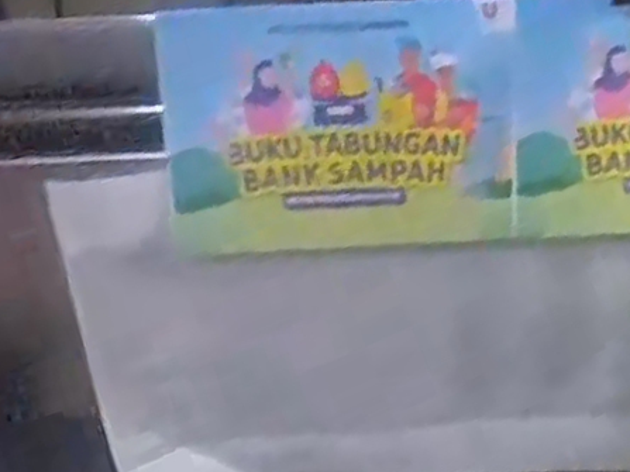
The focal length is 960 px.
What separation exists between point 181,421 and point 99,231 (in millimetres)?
120

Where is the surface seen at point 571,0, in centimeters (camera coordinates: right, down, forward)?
(11.0, -10.1, 40.4)

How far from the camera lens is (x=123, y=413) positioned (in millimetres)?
487

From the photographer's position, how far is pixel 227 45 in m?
0.41

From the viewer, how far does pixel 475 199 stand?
42.6cm

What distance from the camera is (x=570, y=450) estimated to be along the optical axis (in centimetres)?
51.9

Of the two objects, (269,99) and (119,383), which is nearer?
(269,99)

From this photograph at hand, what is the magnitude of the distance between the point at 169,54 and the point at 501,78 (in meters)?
0.14

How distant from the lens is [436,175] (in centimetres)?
42.3

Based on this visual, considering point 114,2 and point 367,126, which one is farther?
point 114,2

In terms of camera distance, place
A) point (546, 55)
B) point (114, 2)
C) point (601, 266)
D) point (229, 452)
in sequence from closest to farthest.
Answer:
point (546, 55) → point (601, 266) → point (229, 452) → point (114, 2)

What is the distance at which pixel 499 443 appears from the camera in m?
0.52

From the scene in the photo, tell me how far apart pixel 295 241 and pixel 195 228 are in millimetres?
46

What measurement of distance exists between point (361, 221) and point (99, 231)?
0.12 m

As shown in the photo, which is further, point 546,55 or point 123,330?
point 123,330

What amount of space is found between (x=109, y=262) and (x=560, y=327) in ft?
0.74

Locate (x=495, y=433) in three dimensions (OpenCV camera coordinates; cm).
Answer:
(9.9, 10.8, 52.0)

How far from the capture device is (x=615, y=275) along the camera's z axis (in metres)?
0.47

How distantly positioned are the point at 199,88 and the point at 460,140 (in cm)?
11.6

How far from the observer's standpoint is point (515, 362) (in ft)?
1.63

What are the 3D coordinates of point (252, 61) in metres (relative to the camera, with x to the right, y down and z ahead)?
(-0.027, -0.075, 0.413)

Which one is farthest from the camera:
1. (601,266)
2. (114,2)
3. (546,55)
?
(114,2)

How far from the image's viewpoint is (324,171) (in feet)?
1.39
